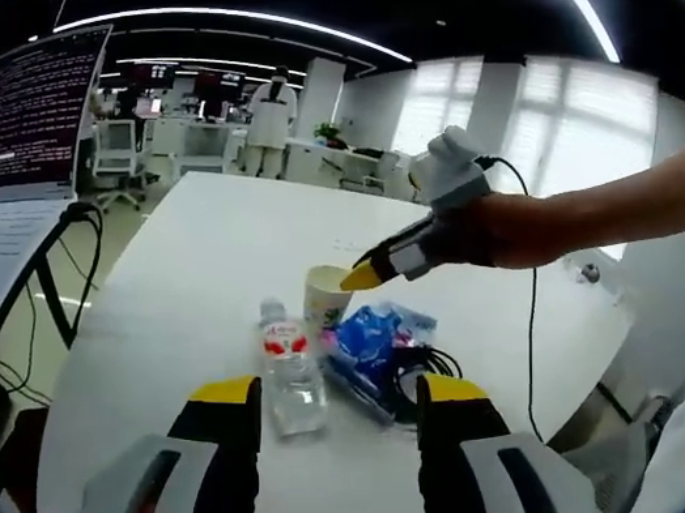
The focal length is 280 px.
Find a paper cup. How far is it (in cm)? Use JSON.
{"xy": [324, 300], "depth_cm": 34.0}
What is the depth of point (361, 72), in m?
5.63
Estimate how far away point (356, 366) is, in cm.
28.6
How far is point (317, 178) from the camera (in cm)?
341.8
